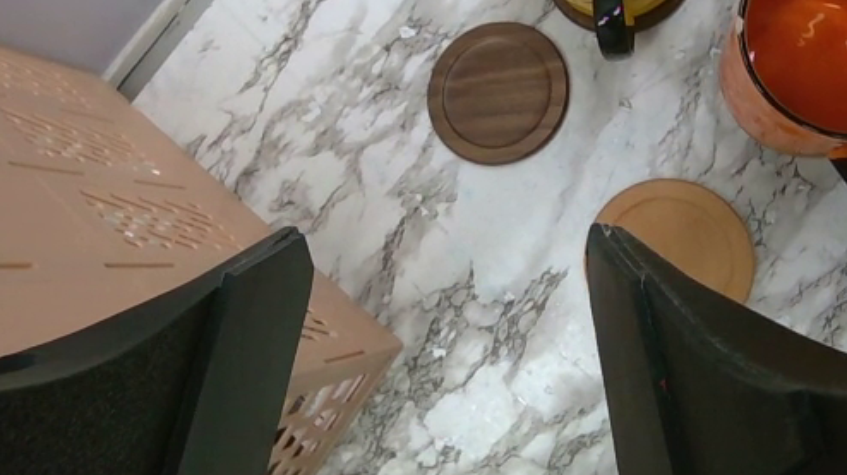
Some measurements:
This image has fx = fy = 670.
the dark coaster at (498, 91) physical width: 9 centimeters
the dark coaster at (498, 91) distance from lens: 41 centimeters
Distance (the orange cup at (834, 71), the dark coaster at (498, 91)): 18 centimeters
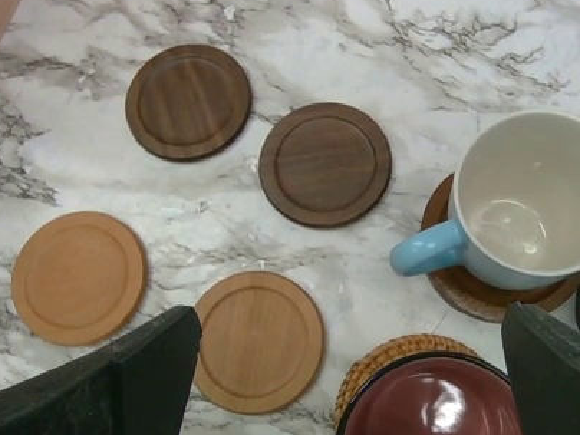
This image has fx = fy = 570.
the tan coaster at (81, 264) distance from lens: 37 centimeters
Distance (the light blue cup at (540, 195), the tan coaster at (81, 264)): 30 centimeters
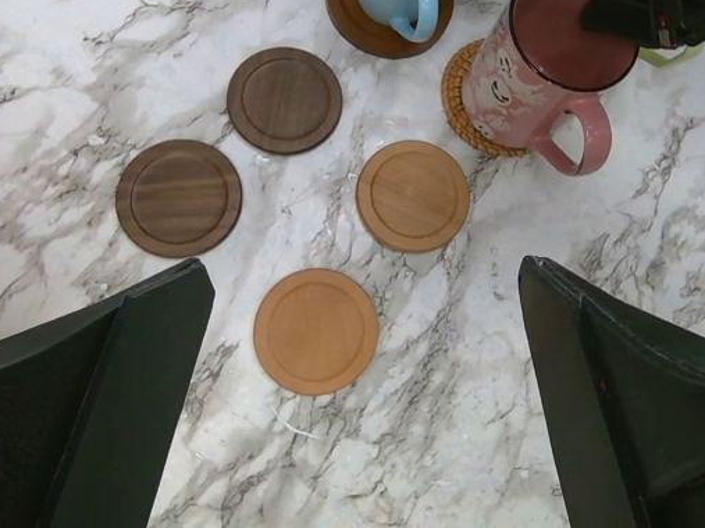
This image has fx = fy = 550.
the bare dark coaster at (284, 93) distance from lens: 43 centimeters
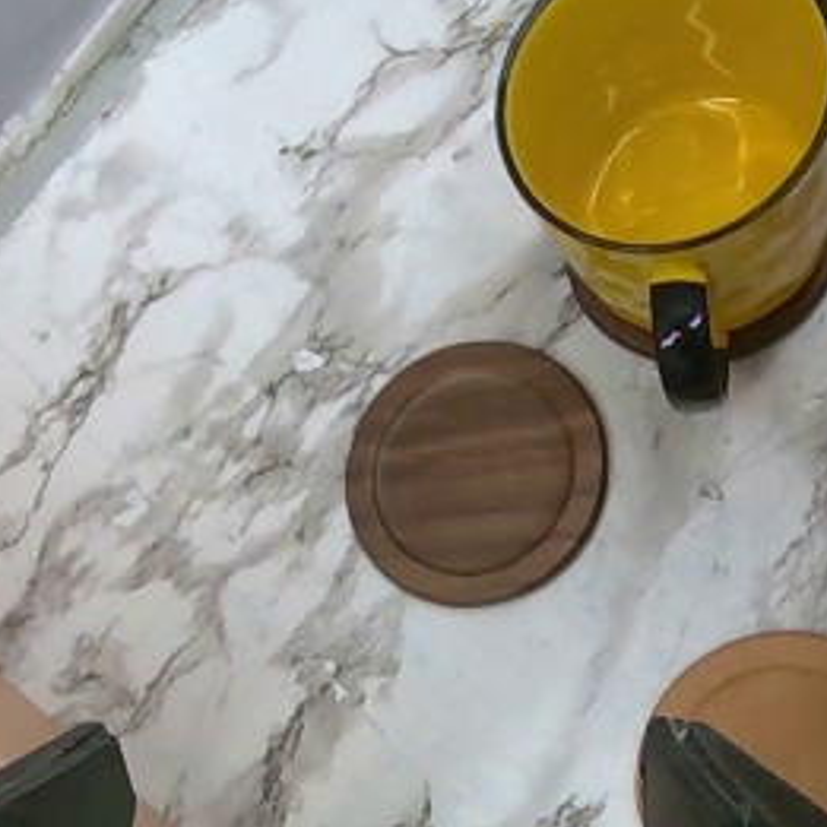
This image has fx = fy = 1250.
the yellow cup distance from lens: 39 centimeters
